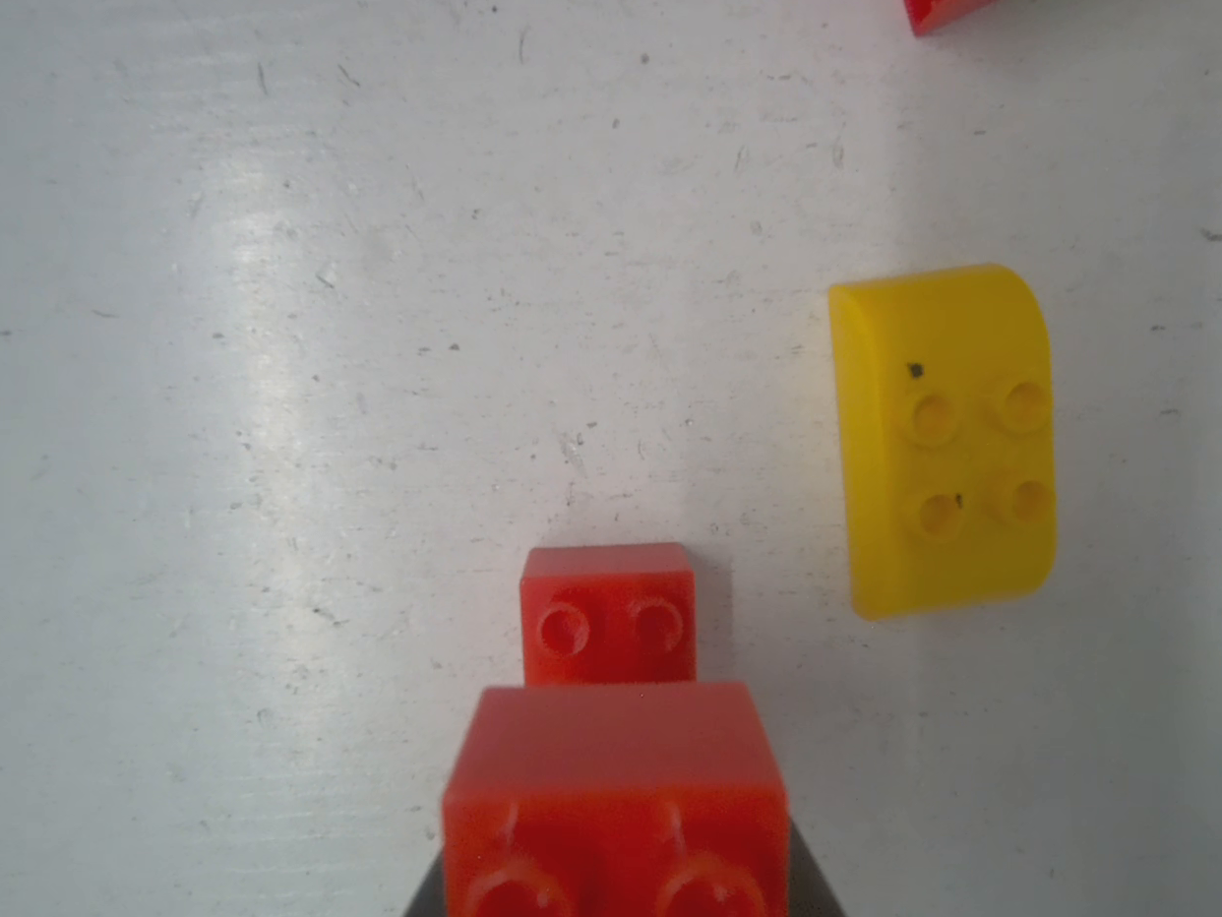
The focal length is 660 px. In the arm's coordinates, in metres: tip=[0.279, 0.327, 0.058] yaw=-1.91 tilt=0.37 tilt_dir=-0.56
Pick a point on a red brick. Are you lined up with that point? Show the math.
Red brick: pixel (614, 770)
Where the gripper would land: (567, 677)
Offset right in the image ≈ -0.003 m
Offset up in the image ≈ 0.026 m, after correcting for the viewing angle (in raw pixels, the point is below the landing spot)
Image right, in the arm's axes = (cos(yaw), sin(yaw)) = (cos(-1.91), sin(-1.91)) = (-0.333, -0.943)
Image up, in the arm's axes = (-sin(yaw), cos(yaw)) = (0.943, -0.333)
Move = offset right · image right + offset up · image up = -0.003 · (-0.333, -0.943) + 0.026 · (0.943, -0.333) = (0.026, -0.006) m
Target = tip + move = (0.279, 0.327) + (0.026, -0.006) = (0.305, 0.321) m
Distance to move = √(0.026² + (-0.006)²) = 0.027 m
Lined up (within 0.02 m)? 0.027 ≥ 0.02, so no
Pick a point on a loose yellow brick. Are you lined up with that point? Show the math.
Loose yellow brick: pixel (945, 443)
Where the gripper would land: (567, 677)
Offset right in the image ≈ 0.062 m
Offset up in the image ≈ 0.049 m
Image right, in the arm's axes = (cos(yaw), sin(yaw)) = (cos(-1.91), sin(-1.91)) = (-0.333, -0.943)
Image up, in the arm's axes = (-sin(yaw), cos(yaw)) = (0.943, -0.333)
Move = offset right · image right + offset up · image up = 0.062 · (-0.333, -0.943) + 0.049 · (0.943, -0.333) = (0.026, -0.075) m
Target = tip + move = (0.279, 0.327) + (0.026, -0.075) = (0.305, 0.252) m
Distance to move = √(0.026² + (-0.075)²) = 0.079 m
Lined up (within 0.02 m)? 0.079 ≥ 0.02, so no
